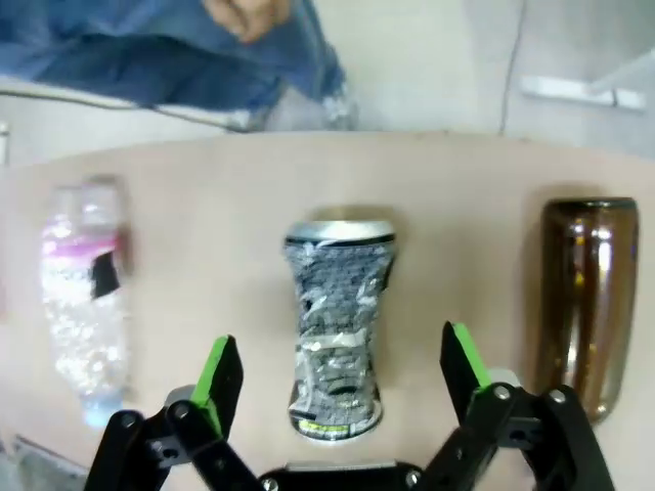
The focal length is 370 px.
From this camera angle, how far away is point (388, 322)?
0.194 m

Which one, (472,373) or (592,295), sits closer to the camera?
(472,373)

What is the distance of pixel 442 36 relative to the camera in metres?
0.692

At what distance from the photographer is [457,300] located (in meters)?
0.186

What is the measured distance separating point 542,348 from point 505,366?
0.091 ft

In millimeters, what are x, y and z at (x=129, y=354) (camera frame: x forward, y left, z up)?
(215, 134, -67)

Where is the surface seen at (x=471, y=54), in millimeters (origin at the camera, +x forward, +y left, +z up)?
(694, -304, 433)

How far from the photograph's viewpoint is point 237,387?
4.92 inches

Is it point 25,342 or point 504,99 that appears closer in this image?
point 25,342

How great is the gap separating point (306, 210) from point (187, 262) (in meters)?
0.078

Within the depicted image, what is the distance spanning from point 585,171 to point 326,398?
178 millimetres

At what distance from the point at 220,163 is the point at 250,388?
0.437 feet

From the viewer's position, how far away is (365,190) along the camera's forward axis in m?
0.187

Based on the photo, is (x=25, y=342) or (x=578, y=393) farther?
(x=25, y=342)

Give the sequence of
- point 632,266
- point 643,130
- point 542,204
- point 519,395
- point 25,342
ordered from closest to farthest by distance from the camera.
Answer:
point 519,395 < point 632,266 < point 542,204 < point 25,342 < point 643,130

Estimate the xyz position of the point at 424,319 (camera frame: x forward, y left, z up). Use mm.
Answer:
(190, -48, -35)

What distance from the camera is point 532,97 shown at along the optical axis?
697mm

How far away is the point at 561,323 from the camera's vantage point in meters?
0.148

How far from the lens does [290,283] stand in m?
0.200

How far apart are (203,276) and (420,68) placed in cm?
69.7

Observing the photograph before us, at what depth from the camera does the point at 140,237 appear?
210 mm

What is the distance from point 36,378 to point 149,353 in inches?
6.02

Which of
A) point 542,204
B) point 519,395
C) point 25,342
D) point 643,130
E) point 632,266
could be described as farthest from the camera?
point 643,130
